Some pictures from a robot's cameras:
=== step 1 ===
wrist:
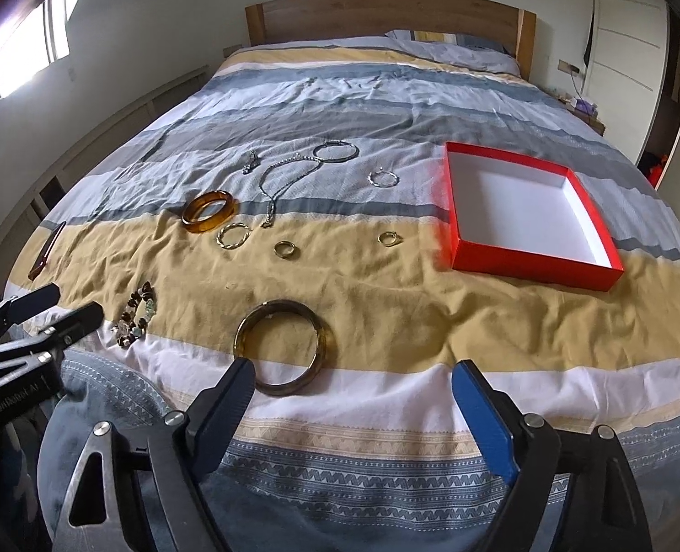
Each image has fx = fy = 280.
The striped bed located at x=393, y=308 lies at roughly 8.7 inches from the camera.
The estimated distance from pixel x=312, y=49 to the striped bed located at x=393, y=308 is 60.7 inches.
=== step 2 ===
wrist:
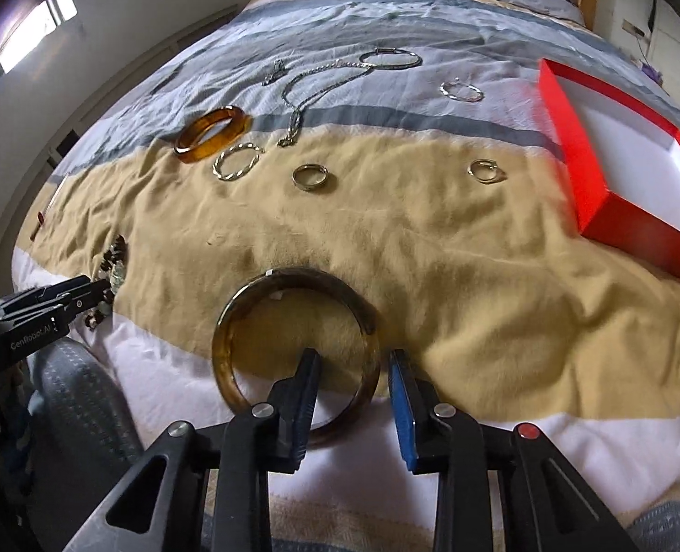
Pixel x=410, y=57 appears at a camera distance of 9.5 inches.
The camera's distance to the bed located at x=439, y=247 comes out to 4.9 inches.
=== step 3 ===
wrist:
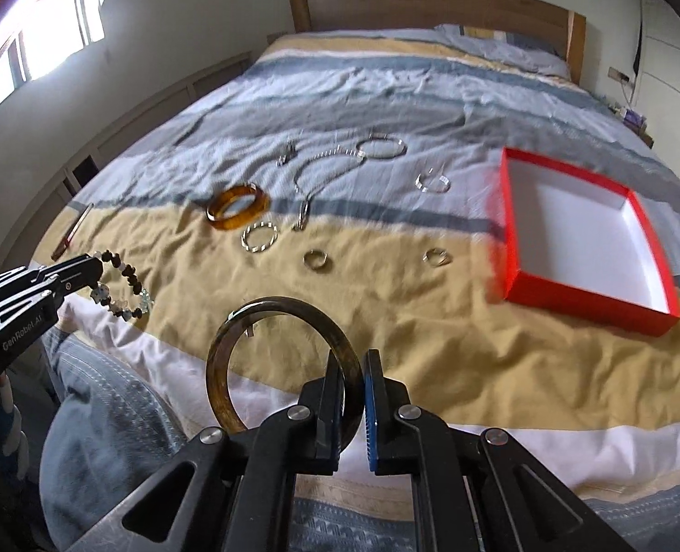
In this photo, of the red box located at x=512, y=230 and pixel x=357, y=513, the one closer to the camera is pixel x=357, y=513.
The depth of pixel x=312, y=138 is 16.0 inches.
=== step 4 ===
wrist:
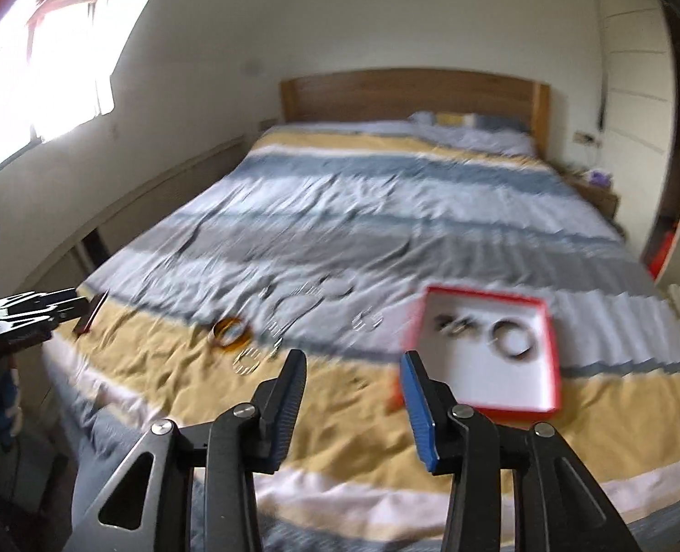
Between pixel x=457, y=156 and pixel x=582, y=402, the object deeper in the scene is pixel x=457, y=156.
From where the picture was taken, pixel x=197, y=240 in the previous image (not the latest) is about 11.0 inches away.
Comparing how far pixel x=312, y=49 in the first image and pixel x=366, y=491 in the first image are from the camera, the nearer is pixel x=366, y=491 in the first image.
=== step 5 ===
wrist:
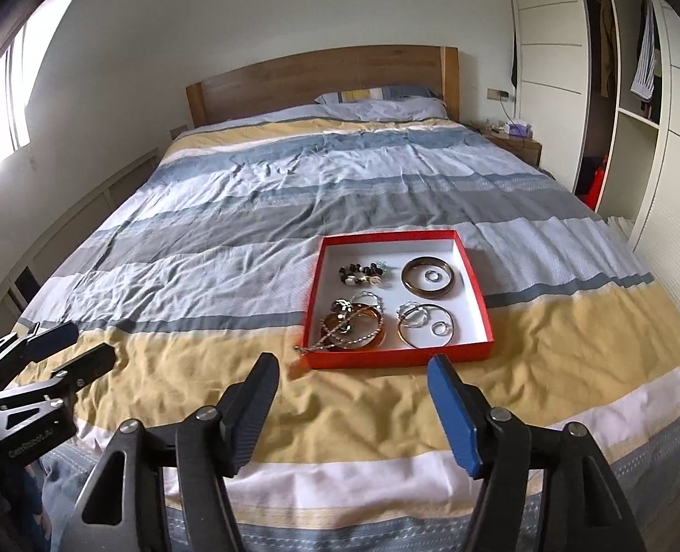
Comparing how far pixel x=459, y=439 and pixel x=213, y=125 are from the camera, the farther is pixel x=213, y=125.
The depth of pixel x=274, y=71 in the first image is 39.9 inches.
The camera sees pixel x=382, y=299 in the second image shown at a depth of 4.5 inches.
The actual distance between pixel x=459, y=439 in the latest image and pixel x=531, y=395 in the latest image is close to 9.4 inches.
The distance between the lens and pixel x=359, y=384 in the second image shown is 4.2 inches.
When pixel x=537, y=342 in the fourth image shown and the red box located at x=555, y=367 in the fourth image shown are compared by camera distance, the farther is pixel x=537, y=342 in the fourth image shown.
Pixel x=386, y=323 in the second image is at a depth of 4.4 inches.
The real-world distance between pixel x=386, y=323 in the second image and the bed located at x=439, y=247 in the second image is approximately 1.7 inches.
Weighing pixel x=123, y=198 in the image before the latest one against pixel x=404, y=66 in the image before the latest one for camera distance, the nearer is pixel x=123, y=198 in the image before the latest one.
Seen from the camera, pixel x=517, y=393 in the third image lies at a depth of 6.1 inches.
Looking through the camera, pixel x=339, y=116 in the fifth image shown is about 54.1 inches away.
